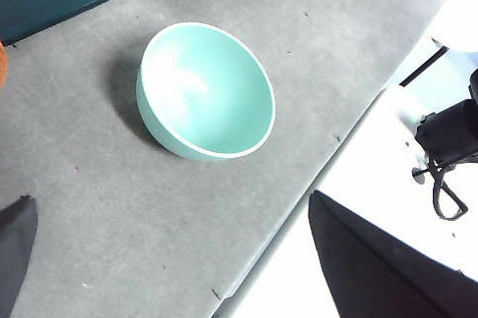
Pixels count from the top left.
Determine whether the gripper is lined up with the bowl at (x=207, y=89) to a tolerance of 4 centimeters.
no
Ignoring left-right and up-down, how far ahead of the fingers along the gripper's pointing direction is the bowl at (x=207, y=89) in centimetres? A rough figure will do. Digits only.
30
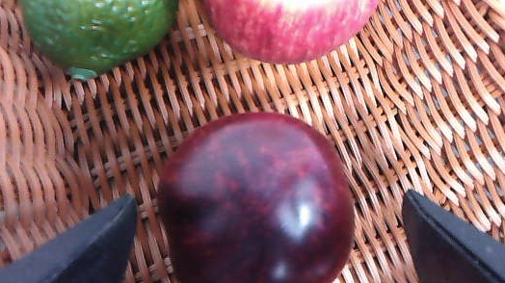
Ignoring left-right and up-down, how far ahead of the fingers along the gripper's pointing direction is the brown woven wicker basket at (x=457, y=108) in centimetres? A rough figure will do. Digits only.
5
